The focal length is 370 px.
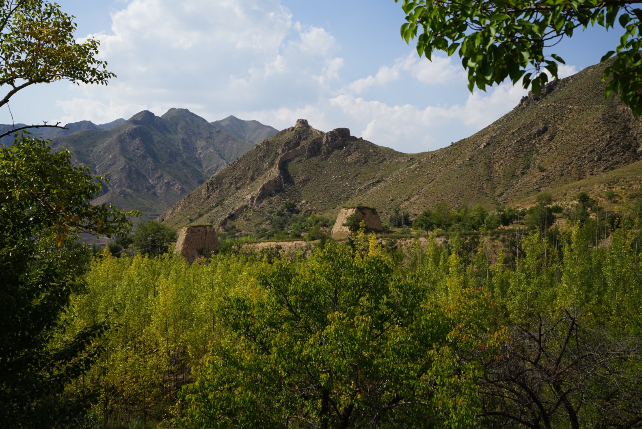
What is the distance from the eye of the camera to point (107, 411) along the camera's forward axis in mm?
13570

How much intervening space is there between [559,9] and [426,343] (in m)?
6.48

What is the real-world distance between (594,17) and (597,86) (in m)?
76.8

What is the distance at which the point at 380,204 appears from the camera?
230 ft

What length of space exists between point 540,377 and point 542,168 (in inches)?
2355

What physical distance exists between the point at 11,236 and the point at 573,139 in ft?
225

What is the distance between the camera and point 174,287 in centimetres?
1739

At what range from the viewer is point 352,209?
1935 inches

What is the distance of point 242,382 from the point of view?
7102 mm

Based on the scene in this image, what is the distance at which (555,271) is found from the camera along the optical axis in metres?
25.8

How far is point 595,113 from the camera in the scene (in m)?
57.5

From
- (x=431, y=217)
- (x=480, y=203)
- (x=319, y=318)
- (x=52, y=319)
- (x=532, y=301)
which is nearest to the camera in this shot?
(x=52, y=319)

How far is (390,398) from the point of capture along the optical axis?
7.43m

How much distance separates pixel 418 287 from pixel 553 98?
250 ft

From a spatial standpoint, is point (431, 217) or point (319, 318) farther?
point (431, 217)

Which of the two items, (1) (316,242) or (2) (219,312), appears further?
(1) (316,242)

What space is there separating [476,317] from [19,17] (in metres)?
10.1

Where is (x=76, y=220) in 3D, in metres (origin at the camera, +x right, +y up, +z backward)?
(-3.94, -0.09, -5.92)

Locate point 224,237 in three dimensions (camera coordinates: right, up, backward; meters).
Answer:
(-19.59, -4.71, -74.35)

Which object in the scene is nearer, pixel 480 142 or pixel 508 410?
pixel 508 410

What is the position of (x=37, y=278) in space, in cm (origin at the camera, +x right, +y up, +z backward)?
(-474, -107, -616)

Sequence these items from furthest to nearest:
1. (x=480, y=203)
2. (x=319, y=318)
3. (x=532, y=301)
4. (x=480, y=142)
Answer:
1. (x=480, y=142)
2. (x=480, y=203)
3. (x=532, y=301)
4. (x=319, y=318)

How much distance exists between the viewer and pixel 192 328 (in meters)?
15.0
